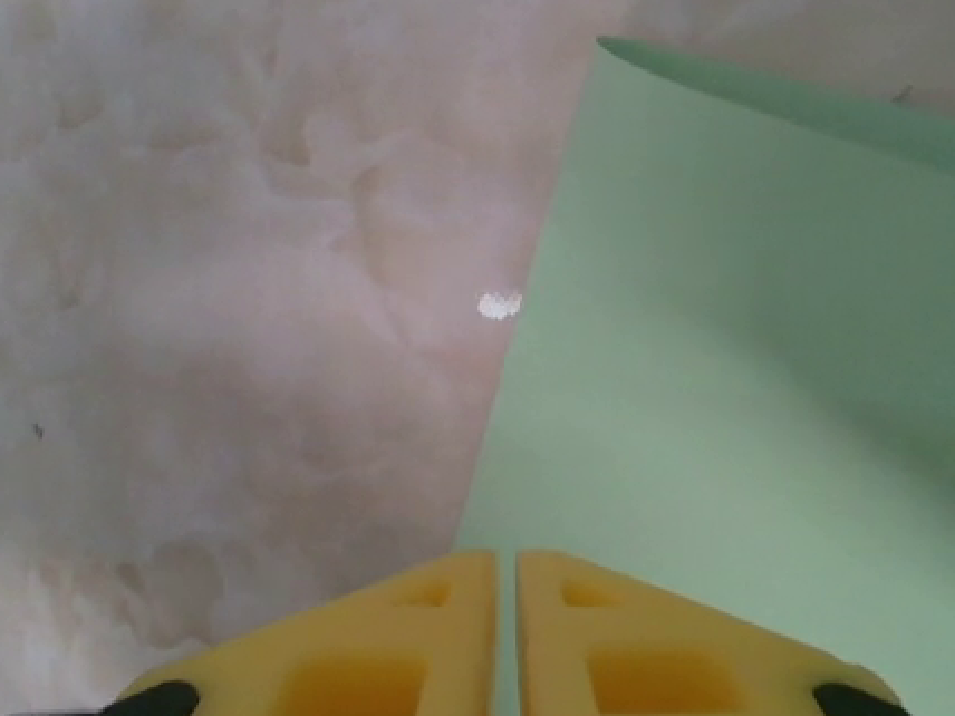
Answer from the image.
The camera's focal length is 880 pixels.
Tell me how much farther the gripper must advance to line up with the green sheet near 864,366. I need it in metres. Something like 0.031 metres.
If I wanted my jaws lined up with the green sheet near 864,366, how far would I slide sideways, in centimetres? About 4.8 centimetres to the right, I think.
